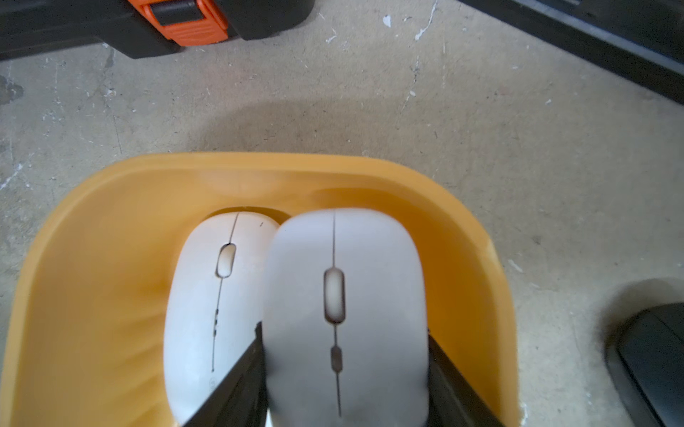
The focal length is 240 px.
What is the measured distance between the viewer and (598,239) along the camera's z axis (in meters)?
0.132

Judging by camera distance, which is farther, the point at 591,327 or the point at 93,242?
the point at 591,327

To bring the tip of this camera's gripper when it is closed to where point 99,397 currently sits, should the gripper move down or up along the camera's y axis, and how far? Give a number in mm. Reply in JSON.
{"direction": "down", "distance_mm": 24}

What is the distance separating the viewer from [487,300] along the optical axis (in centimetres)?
7.4

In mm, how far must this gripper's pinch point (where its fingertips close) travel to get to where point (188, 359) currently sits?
71

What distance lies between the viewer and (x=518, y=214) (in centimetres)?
13.6

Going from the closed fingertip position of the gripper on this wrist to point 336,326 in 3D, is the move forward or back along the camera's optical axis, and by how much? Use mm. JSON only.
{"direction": "back", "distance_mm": 22}

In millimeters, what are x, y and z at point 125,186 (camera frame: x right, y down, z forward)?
(-78, -9, 87)

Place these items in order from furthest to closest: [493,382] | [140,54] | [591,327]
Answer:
[140,54] → [591,327] → [493,382]

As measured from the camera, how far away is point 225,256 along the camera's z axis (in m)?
0.118

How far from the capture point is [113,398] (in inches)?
4.31

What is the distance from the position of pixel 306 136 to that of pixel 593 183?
0.166 metres

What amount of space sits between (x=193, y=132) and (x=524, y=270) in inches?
8.38

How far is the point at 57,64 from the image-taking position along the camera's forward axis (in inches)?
6.53

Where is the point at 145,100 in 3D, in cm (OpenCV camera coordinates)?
(-12.9, -7.0, 15.9)

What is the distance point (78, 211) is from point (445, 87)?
182 millimetres

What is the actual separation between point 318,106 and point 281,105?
0.93 inches

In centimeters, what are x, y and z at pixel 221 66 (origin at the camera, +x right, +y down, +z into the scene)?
(-7.8, -9.0, 15.7)

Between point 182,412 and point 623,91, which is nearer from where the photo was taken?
point 182,412

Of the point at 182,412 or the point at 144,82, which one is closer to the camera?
the point at 182,412

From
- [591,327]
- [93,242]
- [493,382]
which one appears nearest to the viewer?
[493,382]

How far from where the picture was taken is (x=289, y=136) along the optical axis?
0.490 ft

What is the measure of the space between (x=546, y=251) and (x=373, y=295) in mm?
120

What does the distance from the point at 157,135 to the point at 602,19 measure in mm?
264

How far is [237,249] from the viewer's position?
119 millimetres

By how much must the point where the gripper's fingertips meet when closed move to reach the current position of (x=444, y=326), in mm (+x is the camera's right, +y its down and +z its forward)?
(45, -4, 10)

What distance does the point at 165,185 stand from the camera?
0.093 metres
